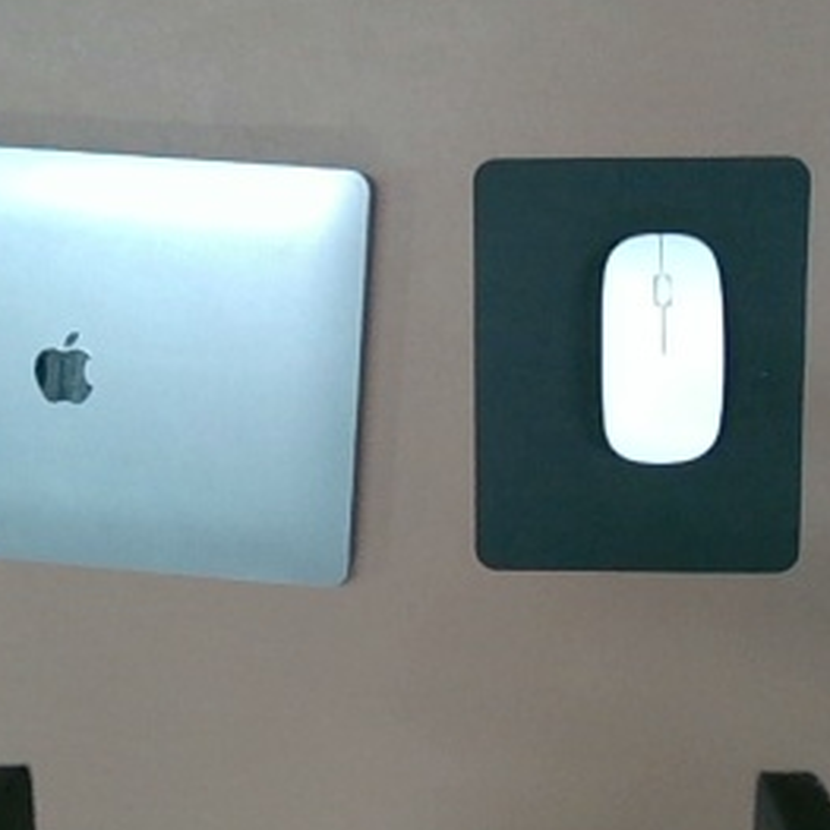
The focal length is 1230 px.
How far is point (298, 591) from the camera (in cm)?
64.1
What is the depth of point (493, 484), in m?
0.628
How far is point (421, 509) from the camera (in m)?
0.632
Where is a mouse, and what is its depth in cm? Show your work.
Location: (661, 279)
Edges: (662, 235), (662, 462)
Size in the image = 462 − 235 = 227 px
Physical size ≈ 10.9 cm
Distance = focal length × physical size / size in the image = 1230 × 10.9 / 227 = 59.1 cm
